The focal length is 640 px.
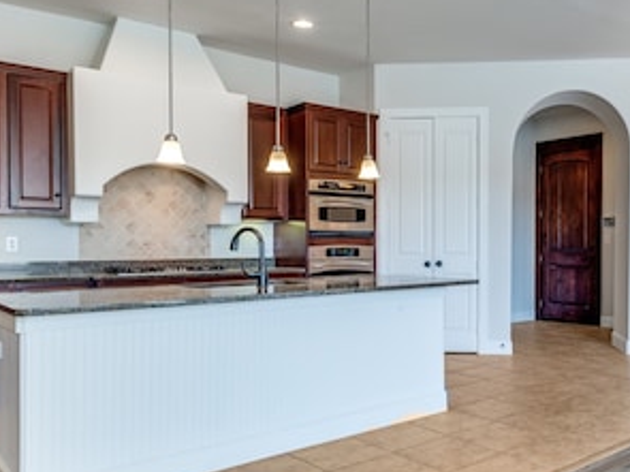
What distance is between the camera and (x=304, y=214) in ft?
19.3

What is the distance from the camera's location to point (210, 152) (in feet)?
17.9

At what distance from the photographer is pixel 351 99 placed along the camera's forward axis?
6.74 m

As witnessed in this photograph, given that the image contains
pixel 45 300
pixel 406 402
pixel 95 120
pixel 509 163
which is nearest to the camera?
pixel 45 300

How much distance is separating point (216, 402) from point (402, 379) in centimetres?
124

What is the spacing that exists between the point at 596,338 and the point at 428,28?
394cm

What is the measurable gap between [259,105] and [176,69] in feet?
2.52

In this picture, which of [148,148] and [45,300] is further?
[148,148]

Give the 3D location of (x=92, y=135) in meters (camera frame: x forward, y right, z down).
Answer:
(4.98, -1.55, -0.72)

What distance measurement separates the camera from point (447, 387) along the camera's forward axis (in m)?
4.73

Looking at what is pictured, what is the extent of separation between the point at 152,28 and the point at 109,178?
1.29 metres

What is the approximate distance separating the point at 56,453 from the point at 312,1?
3.43m

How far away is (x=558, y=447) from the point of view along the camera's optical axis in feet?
10.7

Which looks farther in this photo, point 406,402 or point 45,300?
point 406,402

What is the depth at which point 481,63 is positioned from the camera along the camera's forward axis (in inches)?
242

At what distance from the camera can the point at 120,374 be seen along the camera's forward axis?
120 inches

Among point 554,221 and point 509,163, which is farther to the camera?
point 554,221

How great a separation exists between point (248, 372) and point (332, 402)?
577 millimetres

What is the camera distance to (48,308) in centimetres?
277

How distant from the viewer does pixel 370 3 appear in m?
4.75

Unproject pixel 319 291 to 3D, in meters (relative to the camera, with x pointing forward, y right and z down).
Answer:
(3.43, 0.04, 0.30)

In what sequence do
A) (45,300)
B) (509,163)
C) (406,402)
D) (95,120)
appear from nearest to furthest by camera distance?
(45,300)
(406,402)
(95,120)
(509,163)

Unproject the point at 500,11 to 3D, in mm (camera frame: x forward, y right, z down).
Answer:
(4732, 1430, -1713)
